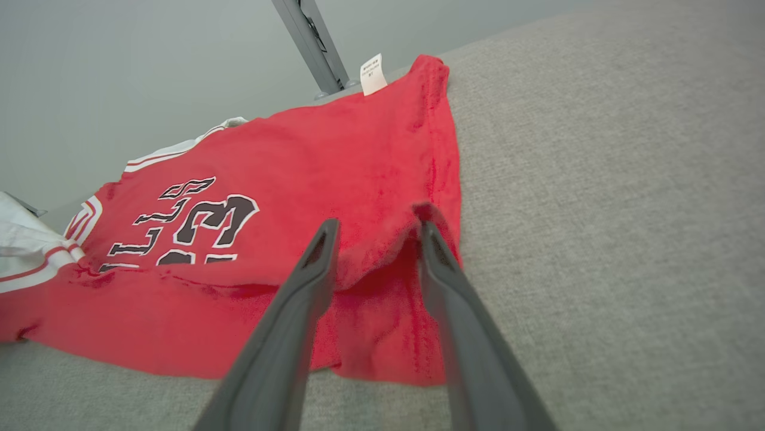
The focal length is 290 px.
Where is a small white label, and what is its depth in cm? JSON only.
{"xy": [373, 79], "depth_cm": 25.9}
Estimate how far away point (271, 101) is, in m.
0.598
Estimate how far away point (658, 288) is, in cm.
10.5
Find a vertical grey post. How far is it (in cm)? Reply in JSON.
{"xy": [312, 46], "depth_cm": 53.1}
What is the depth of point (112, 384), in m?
0.157
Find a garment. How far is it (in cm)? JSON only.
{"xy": [192, 232], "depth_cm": 21.1}
